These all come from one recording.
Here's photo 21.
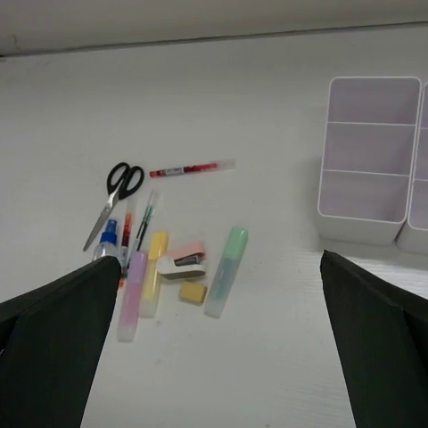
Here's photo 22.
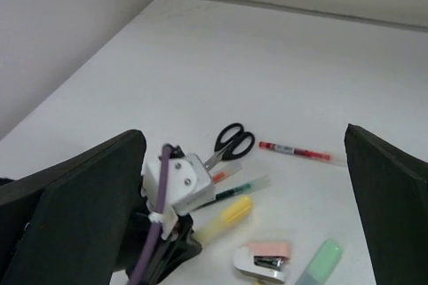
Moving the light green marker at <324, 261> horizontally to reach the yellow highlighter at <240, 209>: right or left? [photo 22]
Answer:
Left.
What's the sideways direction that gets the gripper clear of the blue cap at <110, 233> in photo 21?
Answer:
Right.
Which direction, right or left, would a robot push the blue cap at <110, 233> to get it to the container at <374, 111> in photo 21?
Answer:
Right.
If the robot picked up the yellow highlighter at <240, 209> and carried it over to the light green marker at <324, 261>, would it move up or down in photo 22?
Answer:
Down.
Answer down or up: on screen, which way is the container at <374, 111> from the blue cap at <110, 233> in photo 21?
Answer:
Up.
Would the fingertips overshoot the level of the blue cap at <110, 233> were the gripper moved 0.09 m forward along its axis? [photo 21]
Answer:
No.
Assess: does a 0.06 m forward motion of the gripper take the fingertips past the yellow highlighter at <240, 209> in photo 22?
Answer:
No.
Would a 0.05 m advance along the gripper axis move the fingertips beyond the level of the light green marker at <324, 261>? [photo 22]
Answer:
Yes.
